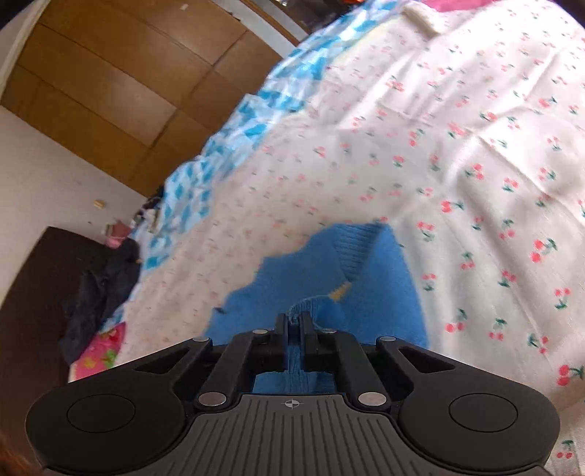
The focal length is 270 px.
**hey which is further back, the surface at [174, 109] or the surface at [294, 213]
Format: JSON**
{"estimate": "surface at [174, 109]"}

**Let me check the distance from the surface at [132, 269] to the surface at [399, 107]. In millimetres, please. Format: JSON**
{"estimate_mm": 941}

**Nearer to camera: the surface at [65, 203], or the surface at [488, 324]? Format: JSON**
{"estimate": "surface at [488, 324]"}

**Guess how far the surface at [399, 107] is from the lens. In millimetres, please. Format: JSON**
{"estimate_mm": 276}

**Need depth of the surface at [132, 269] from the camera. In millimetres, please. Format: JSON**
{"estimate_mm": 855}

